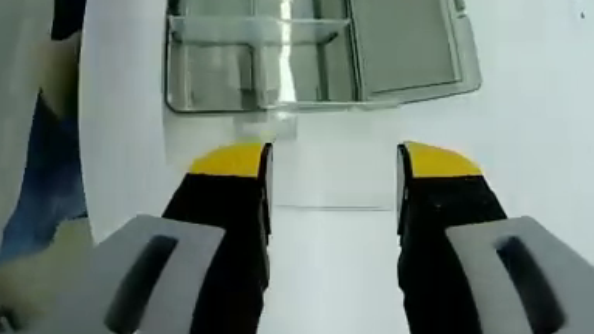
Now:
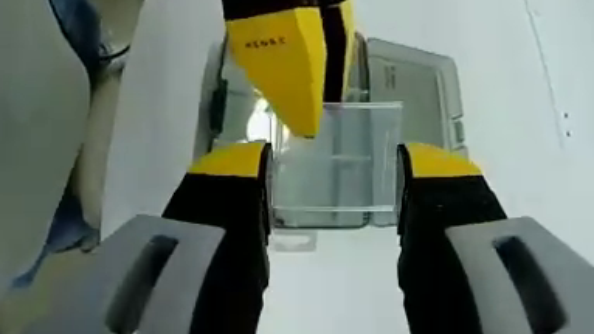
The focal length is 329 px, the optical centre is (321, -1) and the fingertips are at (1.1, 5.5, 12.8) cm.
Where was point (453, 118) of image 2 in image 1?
out of view
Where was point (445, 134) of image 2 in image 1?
[443, 2]
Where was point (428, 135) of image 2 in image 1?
[422, 3]
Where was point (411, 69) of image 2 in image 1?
out of view
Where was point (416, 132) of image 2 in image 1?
out of view
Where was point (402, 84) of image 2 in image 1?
out of view
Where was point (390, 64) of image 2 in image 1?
out of view
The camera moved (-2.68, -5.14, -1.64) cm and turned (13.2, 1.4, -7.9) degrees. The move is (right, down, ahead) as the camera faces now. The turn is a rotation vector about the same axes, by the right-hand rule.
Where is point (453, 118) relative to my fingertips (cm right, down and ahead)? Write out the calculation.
In image 1: out of view, so can't triangulate
Depth by eye ~ 29.8 cm
Right of the camera ~ 13.4 cm
Down from the camera ~ 12.1 cm
Offset = (right, down, depth) - fingertips = (13.4, 12.1, 29.8) - (1.1, 5.5, 12.8) = (12.3, 6.6, 17.0) cm
Between the fingers? no
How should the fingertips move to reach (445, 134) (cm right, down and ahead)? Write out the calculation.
In image 1: (443, 2)
Lens distortion: too large to triangulate
Depth by eye ~ 29.6 cm
Right of the camera ~ 12.6 cm
Down from the camera ~ 13.7 cm
Offset = (right, down, depth) - fingertips = (12.6, 13.7, 29.6) - (1.1, 5.5, 12.8) = (11.5, 8.2, 16.8) cm
Between the fingers? no
